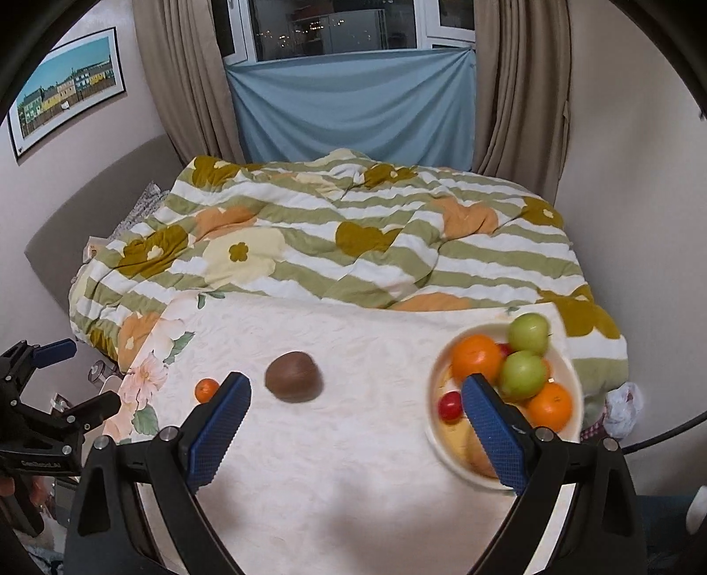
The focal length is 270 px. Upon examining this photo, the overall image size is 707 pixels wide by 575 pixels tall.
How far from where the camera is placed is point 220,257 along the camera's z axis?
74.6 centimetres

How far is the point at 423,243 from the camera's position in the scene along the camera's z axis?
0.681 m

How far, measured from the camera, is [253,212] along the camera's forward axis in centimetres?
87.1

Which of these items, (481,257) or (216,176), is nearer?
(481,257)

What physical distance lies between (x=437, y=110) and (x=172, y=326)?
1.415m

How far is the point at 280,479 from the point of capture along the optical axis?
0.771ft

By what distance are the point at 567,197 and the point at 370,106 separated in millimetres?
1047

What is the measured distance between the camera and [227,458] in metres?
0.250

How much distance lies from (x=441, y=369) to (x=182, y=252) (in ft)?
3.141

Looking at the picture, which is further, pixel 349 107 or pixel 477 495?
pixel 349 107

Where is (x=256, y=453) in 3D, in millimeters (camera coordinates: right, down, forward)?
(-108, 168, 254)

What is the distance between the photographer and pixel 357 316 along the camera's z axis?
0.372 m

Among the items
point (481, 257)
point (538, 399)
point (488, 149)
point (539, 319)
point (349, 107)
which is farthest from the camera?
point (349, 107)

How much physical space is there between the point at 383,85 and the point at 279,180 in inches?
30.12

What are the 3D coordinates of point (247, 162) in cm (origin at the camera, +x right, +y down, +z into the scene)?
(-66.6, -87.4, 143.9)

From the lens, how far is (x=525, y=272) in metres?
0.630

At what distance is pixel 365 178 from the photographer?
1.011 metres

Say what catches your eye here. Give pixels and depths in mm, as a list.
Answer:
- blue cloth (353, 102): 1116 mm
- small red fruit (450, 404): 244 mm
- green-and-white striped flowered quilt (353, 247): 718 mm
- cream round bowl (569, 384): 236 mm
